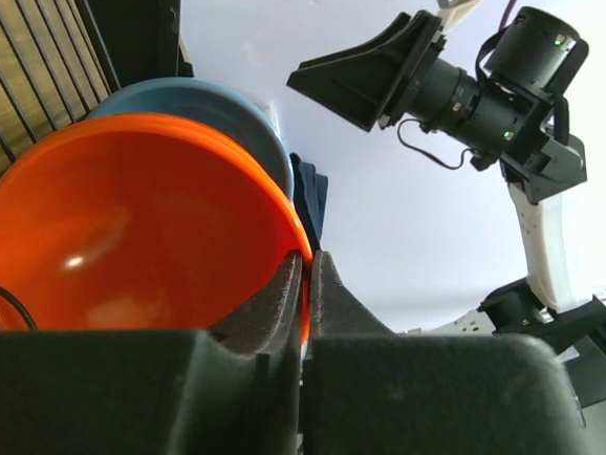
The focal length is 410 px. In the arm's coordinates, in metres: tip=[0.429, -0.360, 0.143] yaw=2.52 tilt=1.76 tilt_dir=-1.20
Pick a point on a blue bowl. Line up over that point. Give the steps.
Blue bowl: pixel (211, 104)
Going straight down, the gripper lands at: (38, 323)
Offset right in the image ≈ -0.092 m (measured parallel to the ground, though from here the point appears right of the landing spot)
Offset up in the image ≈ 0.055 m
Image right, in the arm's axes = (cos(yaw), sin(yaw)) = (cos(2.52), sin(2.52)) = (-0.813, 0.582)
Image up, in the arm's axes = (-sin(yaw), cos(yaw)) = (-0.582, -0.813)
Move = offset right × image right + offset up × image up = -0.092 × (-0.813, 0.582) + 0.055 × (-0.582, -0.813) = (0.043, -0.098) m
Target = tip + move = (0.429, -0.360) + (0.043, -0.098) = (0.472, -0.458) m
Length of the move = √(0.043² + (-0.098)²) = 0.107 m
Lined up to begin with (within 0.02 m)? 0.107 ≥ 0.02, so no
